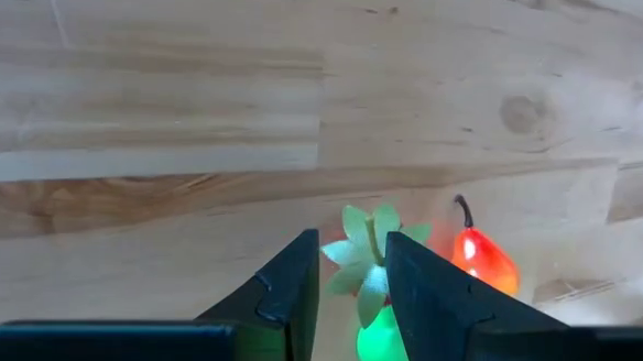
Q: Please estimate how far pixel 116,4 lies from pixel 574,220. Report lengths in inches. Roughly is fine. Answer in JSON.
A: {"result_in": 10}
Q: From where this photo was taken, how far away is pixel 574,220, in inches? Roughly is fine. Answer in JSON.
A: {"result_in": 8}
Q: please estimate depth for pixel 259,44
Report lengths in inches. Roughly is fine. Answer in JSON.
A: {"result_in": 4}
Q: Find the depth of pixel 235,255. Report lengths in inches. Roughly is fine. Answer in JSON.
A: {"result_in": 5}
